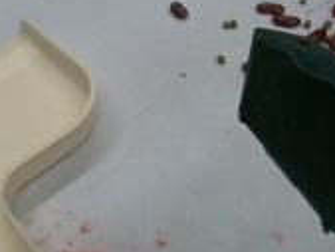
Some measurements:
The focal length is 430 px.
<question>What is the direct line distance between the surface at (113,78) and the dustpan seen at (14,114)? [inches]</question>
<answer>2.4 inches.</answer>
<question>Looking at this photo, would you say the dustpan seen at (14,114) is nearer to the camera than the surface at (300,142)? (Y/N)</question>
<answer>N.</answer>
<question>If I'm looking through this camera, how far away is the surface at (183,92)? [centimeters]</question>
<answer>23.9 centimeters.</answer>
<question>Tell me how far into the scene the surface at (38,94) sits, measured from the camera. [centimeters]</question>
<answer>23.7 centimeters.</answer>
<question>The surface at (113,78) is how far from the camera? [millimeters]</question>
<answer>247 millimeters.</answer>
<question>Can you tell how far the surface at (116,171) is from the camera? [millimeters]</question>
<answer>208 millimeters.</answer>
